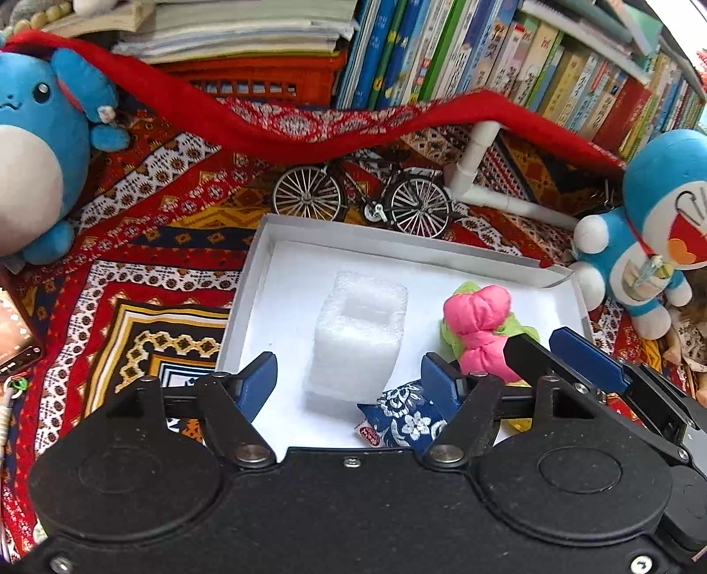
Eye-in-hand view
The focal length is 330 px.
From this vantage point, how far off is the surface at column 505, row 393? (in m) around 0.089 meters
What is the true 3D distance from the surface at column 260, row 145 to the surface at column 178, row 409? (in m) around 0.234 meters
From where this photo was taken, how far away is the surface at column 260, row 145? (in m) around 0.259 meters
